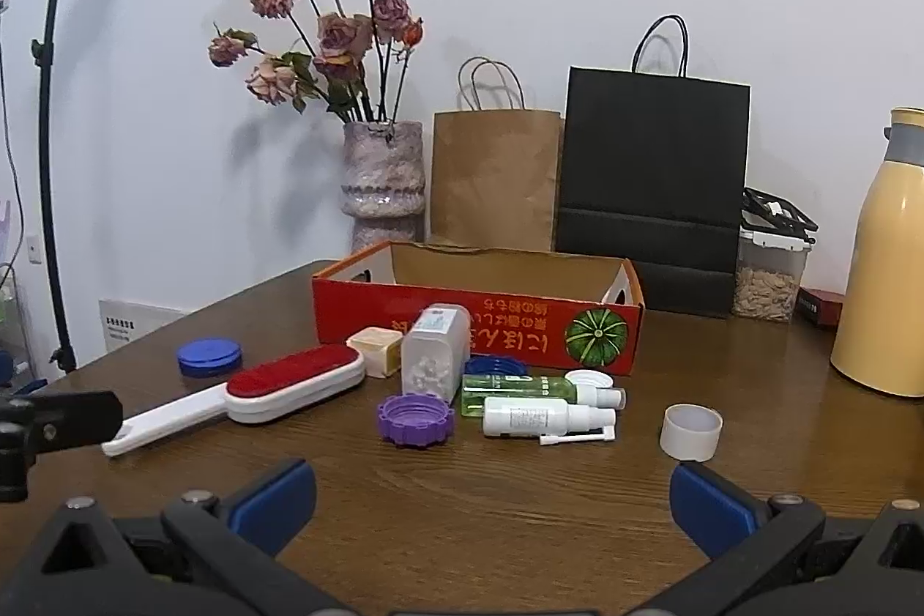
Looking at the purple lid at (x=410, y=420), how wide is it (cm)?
Approximately 5.3 cm.
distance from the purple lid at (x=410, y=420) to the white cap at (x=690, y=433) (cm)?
Approximately 19.9 cm.
